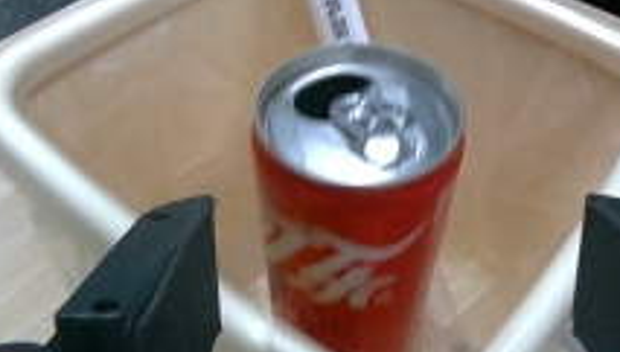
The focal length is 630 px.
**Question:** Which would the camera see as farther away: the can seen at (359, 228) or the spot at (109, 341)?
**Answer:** The can seen at (359, 228) is the farther one.

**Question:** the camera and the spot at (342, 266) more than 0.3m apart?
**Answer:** No.

